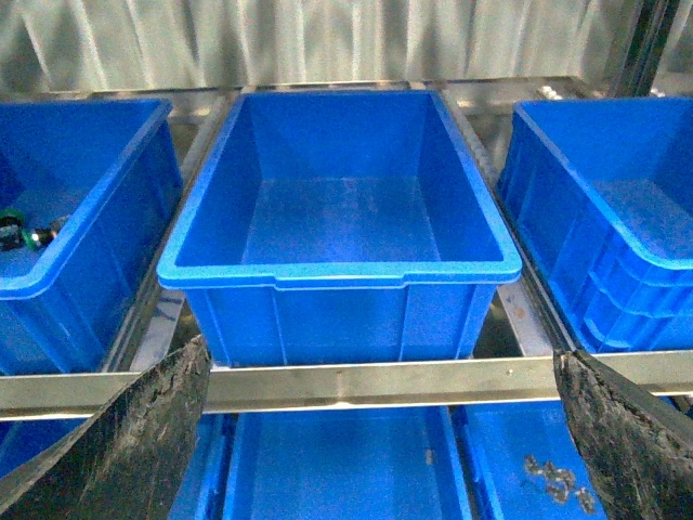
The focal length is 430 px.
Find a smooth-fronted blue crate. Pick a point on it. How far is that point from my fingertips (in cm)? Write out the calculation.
Where the fingertips would meet: pixel (379, 361), depth: about 10.0 cm
Smooth-fronted blue crate: pixel (340, 235), depth: about 73.2 cm
Ahead = object depth - fingertip depth = 73.2 - 10.0 = 63.2 cm
Right of the fingertips: about -1.7 cm
Down from the fingertips: about -7.2 cm
Total distance = sqrt(ahead^2 + right^2 + down^2) = sqrt(63.2^2 + (-1.7)^2 + (-7.2)^2) = 63.6 cm
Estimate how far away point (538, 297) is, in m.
0.57
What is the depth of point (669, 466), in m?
0.07
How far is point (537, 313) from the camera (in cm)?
54.7
